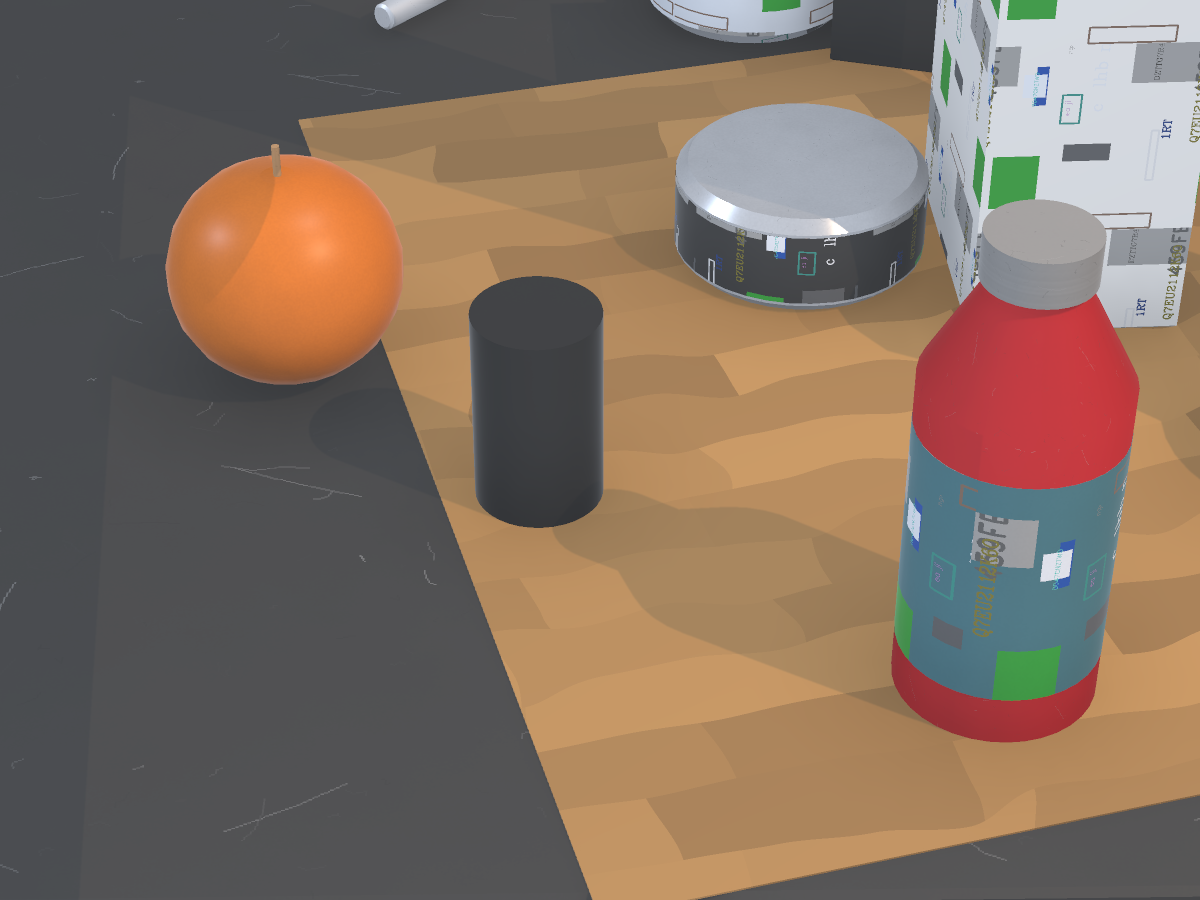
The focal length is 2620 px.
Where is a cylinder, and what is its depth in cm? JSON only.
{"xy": [537, 400], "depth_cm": 74.8}
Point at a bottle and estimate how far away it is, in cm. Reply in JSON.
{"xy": [1015, 486], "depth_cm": 65.0}
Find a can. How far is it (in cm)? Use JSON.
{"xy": [800, 206], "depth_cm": 85.5}
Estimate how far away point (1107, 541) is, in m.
0.673
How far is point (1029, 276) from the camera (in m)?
0.629
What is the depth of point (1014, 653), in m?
0.681
